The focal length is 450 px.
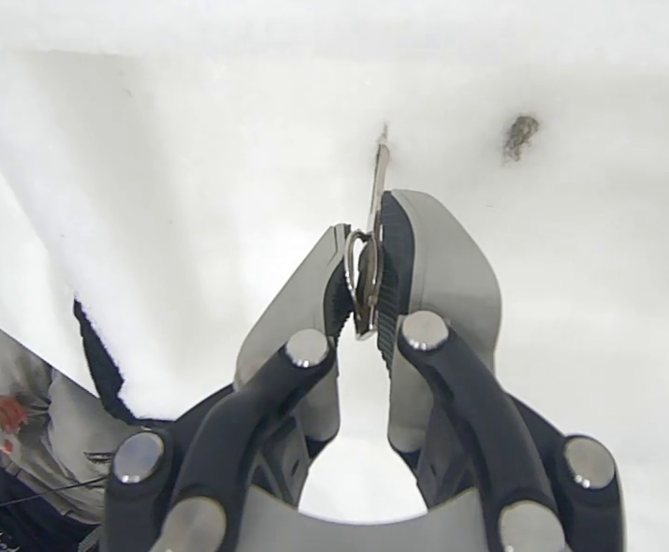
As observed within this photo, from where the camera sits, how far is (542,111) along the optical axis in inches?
6.09

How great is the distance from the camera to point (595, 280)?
181 mm

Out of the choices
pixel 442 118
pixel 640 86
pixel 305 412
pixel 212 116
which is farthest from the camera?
pixel 212 116

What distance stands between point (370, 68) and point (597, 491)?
17.2cm

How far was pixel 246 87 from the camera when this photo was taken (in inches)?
8.90

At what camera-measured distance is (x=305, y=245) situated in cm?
27.0

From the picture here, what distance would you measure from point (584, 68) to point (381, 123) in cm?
8.7

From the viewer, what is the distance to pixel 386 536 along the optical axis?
0.06m

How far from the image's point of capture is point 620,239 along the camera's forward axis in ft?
0.54

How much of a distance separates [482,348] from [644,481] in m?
0.24

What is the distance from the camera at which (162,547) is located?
6.2cm

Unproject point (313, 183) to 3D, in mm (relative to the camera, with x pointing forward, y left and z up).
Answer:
(240, 13, 49)

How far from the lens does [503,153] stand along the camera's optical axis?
17.1 cm

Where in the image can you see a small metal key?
(373, 191)

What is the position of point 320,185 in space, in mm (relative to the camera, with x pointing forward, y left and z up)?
(238, 9, 48)

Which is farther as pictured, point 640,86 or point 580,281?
point 580,281

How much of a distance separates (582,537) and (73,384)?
833 millimetres

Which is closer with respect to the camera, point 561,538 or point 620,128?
point 561,538
